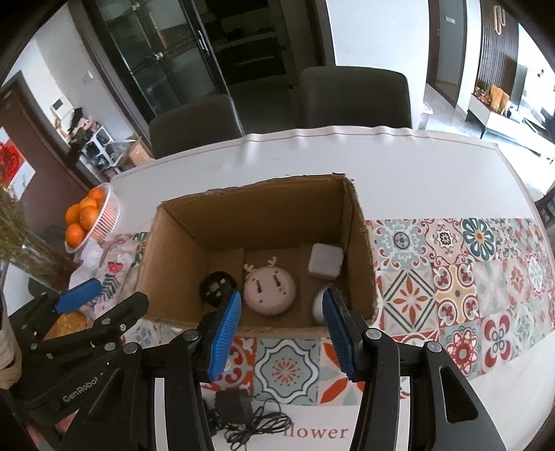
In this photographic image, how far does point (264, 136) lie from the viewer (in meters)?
0.524

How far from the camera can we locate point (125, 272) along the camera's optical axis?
0.383 m

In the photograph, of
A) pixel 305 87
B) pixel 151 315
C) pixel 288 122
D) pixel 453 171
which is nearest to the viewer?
pixel 151 315

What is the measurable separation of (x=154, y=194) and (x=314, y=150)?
1.446ft

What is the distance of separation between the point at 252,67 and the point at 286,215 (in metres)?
3.271

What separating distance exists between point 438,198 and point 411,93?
1.202m

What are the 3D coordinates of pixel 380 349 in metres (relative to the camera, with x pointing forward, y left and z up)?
(0.065, -0.037, -0.041)

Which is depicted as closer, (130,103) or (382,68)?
(382,68)

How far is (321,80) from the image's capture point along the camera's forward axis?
52.9cm

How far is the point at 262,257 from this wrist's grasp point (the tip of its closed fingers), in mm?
213

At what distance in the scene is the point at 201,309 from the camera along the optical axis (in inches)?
12.05

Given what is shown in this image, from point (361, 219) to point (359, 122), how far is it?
58.0 centimetres

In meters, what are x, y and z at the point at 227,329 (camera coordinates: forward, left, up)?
(0.091, 0.024, -0.042)

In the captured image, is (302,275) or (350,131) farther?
(350,131)

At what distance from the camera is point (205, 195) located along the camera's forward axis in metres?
0.233

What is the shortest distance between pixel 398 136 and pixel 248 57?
3.034 m

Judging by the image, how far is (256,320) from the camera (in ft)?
0.962

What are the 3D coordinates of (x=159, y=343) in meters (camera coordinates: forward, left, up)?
(0.307, 0.218, -0.188)

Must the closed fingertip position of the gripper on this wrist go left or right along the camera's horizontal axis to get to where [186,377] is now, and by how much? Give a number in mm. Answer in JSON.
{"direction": "left", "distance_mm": 32}

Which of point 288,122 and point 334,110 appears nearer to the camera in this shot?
point 334,110

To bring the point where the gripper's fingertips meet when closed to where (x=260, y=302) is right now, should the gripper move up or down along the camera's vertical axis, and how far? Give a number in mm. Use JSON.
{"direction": "down", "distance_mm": 48}

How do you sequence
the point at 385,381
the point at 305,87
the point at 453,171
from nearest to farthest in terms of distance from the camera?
1. the point at 385,381
2. the point at 453,171
3. the point at 305,87

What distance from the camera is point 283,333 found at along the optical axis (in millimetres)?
150

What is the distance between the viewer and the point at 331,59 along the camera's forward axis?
34.09 inches

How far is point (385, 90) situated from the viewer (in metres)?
0.496

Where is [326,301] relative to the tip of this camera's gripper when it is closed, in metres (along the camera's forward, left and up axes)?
(-0.020, -0.023, 0.003)

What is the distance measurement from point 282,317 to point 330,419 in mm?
169
